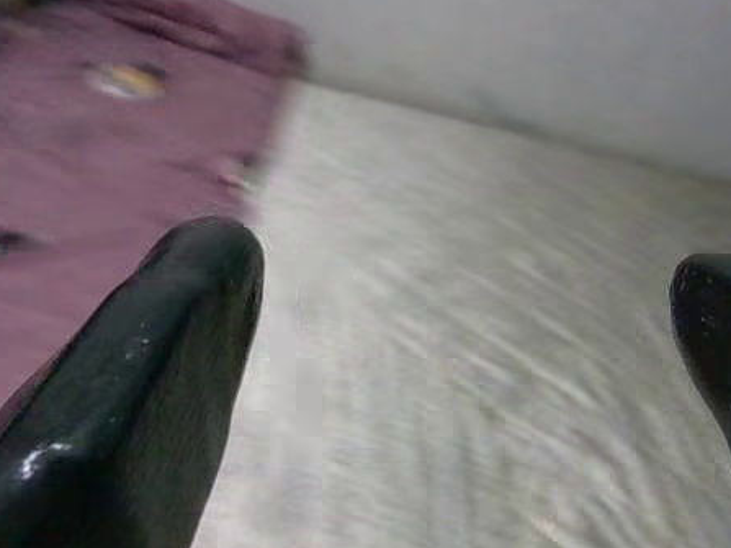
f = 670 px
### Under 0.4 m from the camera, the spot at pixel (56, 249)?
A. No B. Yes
A

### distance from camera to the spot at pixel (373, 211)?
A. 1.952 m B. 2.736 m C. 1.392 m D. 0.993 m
D

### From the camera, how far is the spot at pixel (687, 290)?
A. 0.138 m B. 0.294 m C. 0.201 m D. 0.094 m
D

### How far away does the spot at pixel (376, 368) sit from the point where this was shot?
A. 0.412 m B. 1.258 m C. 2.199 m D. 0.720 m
D

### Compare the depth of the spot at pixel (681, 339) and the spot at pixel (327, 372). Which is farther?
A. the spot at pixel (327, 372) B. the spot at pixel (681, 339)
A

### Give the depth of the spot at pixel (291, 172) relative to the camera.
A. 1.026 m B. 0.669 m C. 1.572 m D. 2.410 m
A

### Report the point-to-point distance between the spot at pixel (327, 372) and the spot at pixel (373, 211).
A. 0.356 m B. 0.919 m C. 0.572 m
A

